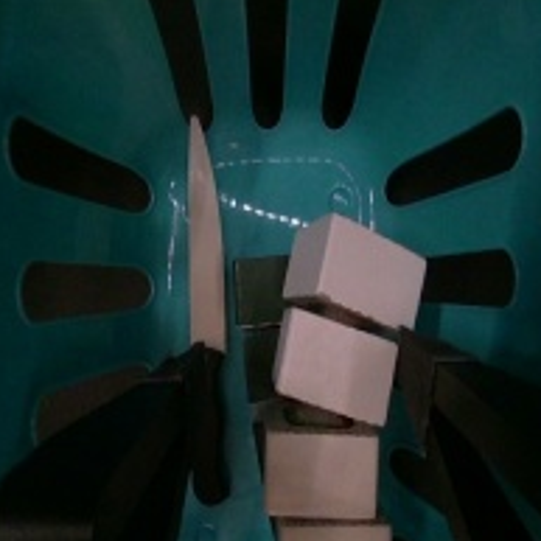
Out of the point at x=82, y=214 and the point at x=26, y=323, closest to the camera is the point at x=26, y=323.
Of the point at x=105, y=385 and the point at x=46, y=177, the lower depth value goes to the point at x=46, y=177.
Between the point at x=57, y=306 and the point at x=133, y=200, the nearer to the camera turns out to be the point at x=57, y=306.
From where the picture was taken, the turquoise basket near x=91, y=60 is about 13.8 cm away.
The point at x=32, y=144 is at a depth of 13.1 cm.
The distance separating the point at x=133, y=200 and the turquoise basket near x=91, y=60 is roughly 5.0 cm.
